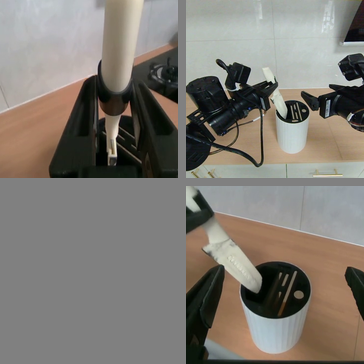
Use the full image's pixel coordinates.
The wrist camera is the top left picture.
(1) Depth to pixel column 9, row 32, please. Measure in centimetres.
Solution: about 57.5 centimetres
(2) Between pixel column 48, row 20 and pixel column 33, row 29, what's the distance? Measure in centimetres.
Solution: about 6.2 centimetres
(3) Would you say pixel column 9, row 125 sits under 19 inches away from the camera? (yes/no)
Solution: no
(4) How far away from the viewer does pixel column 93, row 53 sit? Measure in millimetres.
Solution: about 830 millimetres
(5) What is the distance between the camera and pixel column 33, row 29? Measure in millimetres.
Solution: about 615 millimetres
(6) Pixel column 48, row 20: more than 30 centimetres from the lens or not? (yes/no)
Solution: yes
